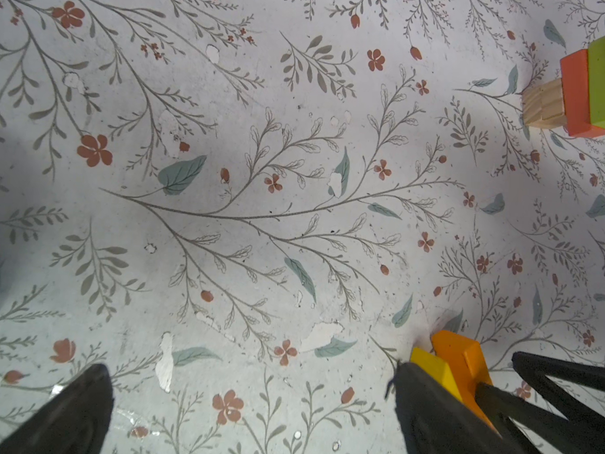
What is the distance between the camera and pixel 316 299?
0.211m

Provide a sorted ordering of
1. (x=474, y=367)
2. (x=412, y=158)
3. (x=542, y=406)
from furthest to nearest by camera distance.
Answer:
(x=542, y=406)
(x=412, y=158)
(x=474, y=367)

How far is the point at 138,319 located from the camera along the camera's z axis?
0.165 m

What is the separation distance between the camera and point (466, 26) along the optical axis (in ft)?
0.901

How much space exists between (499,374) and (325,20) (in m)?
0.294

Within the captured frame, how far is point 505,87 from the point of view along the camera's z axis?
0.291 metres

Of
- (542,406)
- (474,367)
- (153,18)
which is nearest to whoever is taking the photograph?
(153,18)

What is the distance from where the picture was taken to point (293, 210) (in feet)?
0.675

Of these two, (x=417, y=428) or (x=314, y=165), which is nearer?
(x=417, y=428)

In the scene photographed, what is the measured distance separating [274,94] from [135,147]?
0.317ft

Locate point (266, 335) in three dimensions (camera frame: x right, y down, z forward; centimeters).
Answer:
(-2.5, 6.5, 19.6)

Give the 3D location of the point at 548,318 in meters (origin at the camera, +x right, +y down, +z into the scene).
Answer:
(0.208, 0.072, 0.300)

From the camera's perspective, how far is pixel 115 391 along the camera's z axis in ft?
0.523

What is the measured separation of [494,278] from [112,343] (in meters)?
0.288

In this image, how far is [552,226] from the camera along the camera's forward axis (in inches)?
12.08

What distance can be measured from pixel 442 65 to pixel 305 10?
0.411 ft

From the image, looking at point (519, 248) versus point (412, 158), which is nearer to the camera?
point (412, 158)

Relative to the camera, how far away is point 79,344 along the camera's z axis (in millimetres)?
152

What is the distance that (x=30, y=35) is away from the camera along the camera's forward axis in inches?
5.64

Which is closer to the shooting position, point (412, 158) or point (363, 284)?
point (363, 284)

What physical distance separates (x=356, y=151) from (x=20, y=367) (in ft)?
0.781

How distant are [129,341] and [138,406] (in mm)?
35

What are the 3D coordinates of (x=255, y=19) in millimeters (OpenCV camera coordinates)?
(-33, -134, 198)
